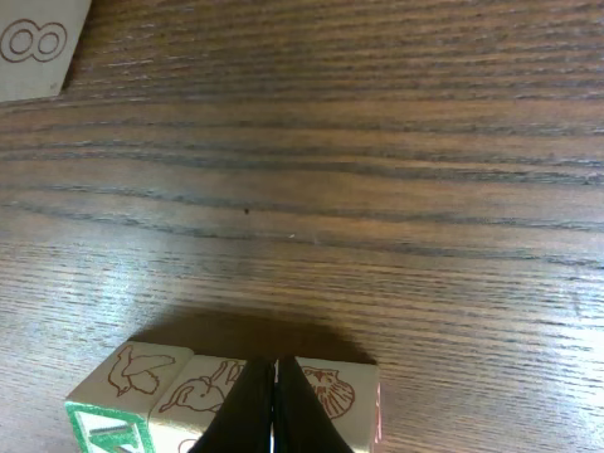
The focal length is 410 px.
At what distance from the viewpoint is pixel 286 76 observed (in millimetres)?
101

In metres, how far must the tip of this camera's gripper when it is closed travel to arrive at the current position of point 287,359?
0.010

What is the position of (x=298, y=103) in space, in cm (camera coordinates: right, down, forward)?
(-0.1, -3.1, 10.2)

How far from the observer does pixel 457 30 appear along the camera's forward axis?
0.294 feet

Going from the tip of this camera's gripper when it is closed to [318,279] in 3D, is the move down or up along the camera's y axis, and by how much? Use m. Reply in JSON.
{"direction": "up", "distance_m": 0.019}

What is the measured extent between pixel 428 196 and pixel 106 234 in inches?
3.96

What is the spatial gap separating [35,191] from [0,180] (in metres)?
0.016

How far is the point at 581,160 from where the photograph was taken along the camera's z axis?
3.63 inches

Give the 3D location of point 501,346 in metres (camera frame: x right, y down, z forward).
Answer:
(0.052, 0.031, 0.111)

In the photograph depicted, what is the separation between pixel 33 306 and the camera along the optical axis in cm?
15.3

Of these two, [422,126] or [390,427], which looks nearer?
[422,126]

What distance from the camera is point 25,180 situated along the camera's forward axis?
0.133 metres

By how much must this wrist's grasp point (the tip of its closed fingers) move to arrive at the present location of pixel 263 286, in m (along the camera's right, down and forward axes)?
(-0.004, -0.017, 0.028)

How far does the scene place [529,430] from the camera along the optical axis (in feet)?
0.385

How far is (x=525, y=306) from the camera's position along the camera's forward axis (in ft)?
0.347

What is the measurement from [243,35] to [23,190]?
9.6cm

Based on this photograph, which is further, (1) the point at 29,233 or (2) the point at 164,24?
(1) the point at 29,233

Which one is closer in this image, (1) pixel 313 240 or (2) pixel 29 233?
(1) pixel 313 240

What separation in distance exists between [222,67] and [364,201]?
50 mm

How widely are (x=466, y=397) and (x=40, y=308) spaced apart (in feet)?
0.503

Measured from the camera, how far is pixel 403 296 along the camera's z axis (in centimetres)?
11.3

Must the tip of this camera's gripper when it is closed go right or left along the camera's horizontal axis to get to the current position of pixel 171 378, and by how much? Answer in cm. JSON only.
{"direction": "left", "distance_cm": 3.3}

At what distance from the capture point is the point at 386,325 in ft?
0.383

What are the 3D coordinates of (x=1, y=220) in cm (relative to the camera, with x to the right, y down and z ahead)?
(-11.1, -0.2, 14.2)

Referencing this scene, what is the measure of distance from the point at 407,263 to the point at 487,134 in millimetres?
37
